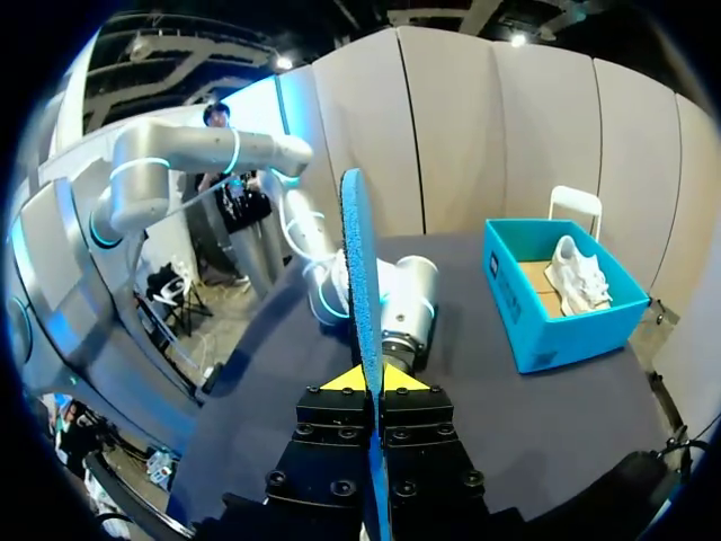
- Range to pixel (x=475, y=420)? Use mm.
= 304
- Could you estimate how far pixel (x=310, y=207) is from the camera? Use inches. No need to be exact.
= 21
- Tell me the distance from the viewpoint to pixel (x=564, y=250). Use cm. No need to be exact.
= 46
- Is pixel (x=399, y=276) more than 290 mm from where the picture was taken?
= yes
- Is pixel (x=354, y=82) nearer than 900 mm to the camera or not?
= no
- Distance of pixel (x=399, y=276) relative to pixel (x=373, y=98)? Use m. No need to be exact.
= 1.41
